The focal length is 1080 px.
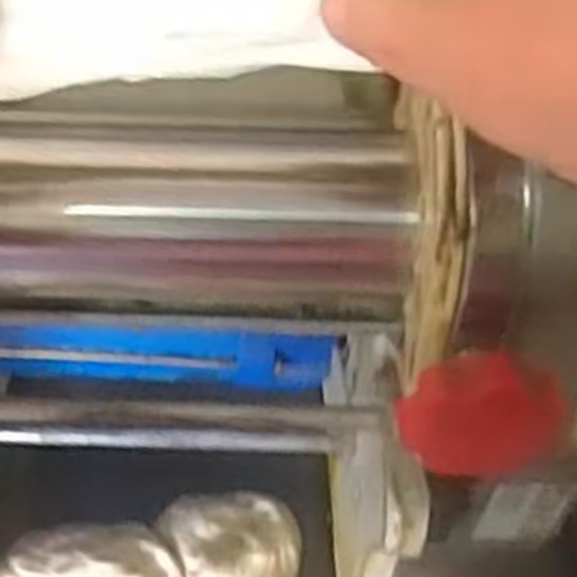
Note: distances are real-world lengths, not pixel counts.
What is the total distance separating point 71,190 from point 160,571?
27.1 centimetres

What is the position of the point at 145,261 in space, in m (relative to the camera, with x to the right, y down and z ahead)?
(-0.052, -0.010, 0.388)

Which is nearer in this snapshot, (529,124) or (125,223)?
(529,124)

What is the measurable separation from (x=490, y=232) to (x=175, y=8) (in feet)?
0.347

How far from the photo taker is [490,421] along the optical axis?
302 millimetres

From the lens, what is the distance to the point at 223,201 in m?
0.388

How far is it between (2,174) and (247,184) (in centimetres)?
8.6

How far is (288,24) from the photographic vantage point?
292mm

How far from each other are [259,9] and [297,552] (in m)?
0.373

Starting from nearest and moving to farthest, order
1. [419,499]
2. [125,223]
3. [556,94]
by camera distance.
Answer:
1. [556,94]
2. [125,223]
3. [419,499]

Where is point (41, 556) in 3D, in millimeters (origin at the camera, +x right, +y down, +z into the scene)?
(-131, 143, 560)

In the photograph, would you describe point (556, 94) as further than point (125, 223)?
No

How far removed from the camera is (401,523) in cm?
43.9

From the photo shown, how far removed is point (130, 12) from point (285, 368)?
0.274 metres

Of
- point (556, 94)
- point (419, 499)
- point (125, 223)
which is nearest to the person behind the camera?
point (556, 94)

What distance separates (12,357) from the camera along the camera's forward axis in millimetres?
532

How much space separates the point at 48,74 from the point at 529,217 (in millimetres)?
138

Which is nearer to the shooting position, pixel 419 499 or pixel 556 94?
pixel 556 94

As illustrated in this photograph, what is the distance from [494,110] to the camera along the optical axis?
0.754 ft

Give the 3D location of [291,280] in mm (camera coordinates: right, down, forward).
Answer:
(1, -2, 392)

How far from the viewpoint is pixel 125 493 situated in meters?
0.722

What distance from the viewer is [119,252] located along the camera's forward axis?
0.386m

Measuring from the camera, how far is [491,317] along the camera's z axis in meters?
0.322
